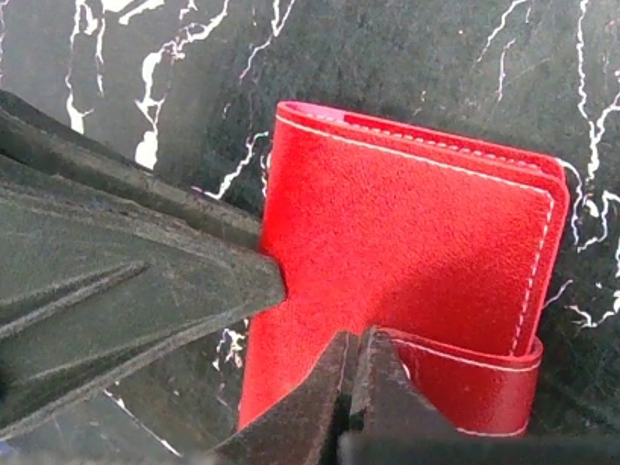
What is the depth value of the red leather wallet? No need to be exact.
15 centimetres

